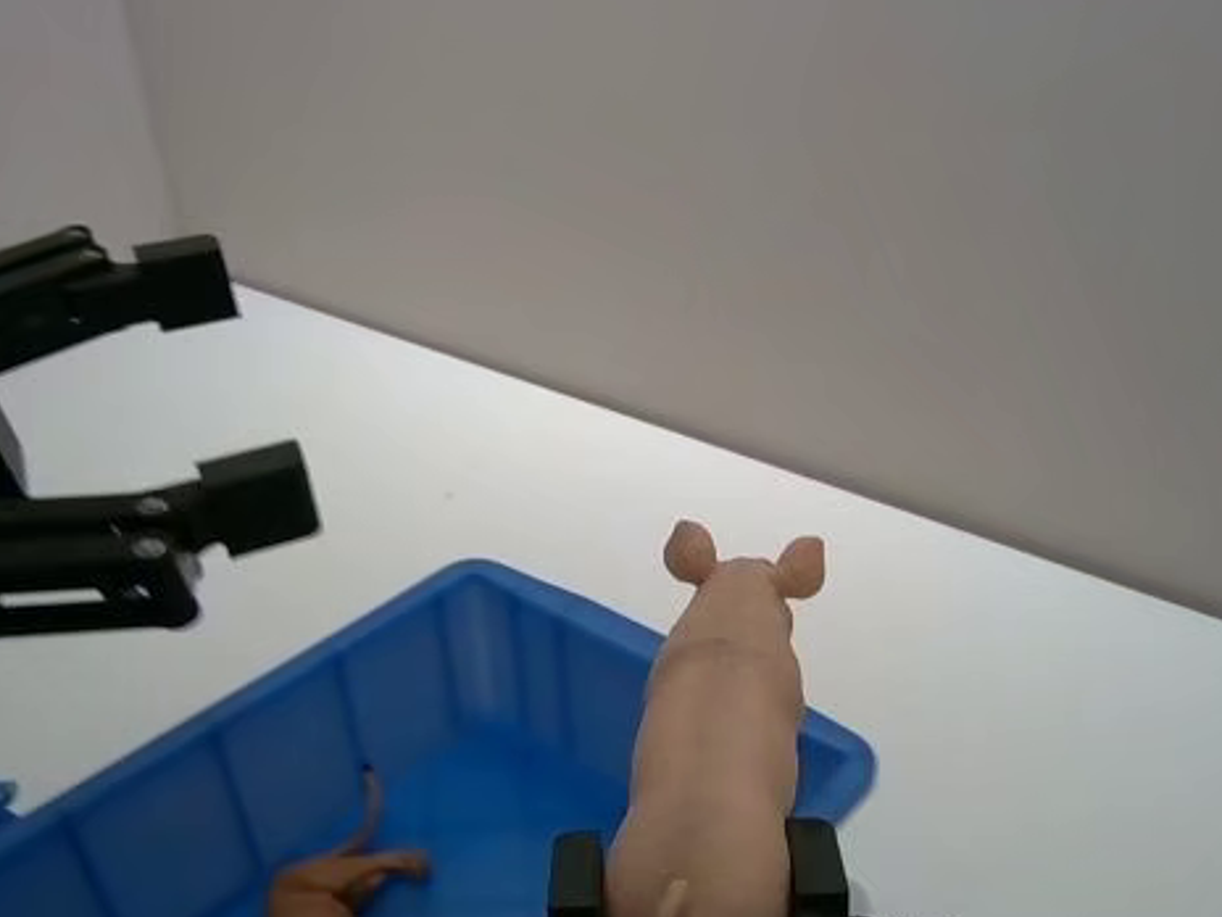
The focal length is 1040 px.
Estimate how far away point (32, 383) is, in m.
0.675
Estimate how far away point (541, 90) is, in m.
0.591
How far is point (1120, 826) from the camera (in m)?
0.384
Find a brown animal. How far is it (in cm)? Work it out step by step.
Position in the image: (701, 865)
Edge pixels: (633, 776), (793, 796)
Apparent size = √((793 - 633)² + (796 - 776)²) = 161 px
Real size ≈ 2.6 cm
Depth = focal length · real size / apparent size = 1040 · 2.6 / 161 = 16.8 cm
